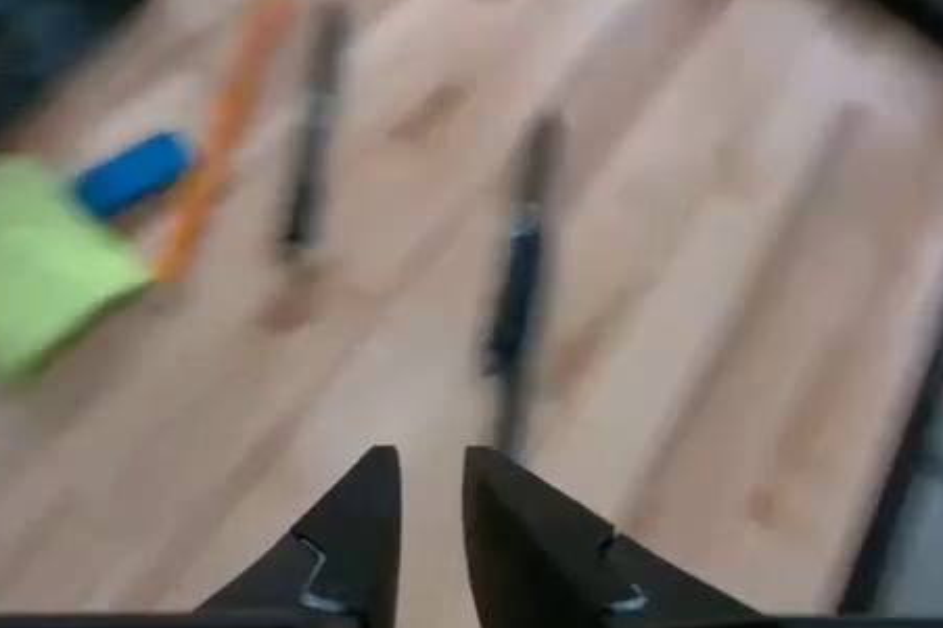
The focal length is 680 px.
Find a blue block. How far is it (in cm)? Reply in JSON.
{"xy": [151, 166], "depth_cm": 27.5}
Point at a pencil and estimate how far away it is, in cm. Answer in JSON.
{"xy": [266, 24], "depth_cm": 31.8}
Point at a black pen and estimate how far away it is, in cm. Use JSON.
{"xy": [513, 329], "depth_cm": 28.8}
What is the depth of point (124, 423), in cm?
24.3
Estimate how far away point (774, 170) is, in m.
0.363
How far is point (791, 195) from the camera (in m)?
0.359
